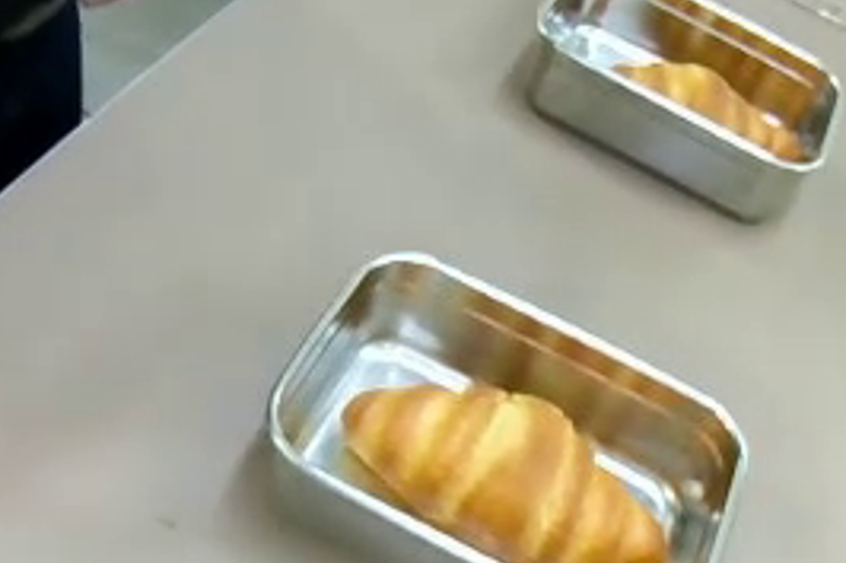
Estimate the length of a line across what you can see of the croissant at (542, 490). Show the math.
Real span: about 14.4 cm
Endpoints: (360, 395), (664, 555)
Span in pixels = sqrt((664 - 360)^2 + (555 - 395)^2) = 344 px
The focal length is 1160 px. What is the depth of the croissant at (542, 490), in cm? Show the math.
Depth = focal length * real span / span in pixels = 1160 * 14.4 / 344 = 48.6 cm
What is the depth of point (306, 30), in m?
0.673
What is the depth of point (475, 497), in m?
0.452
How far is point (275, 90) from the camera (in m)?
0.632
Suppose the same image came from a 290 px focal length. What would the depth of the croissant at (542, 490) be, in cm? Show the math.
Depth = focal length * real span / span in pixels = 290 * 14.4 / 344 = 12.1 cm
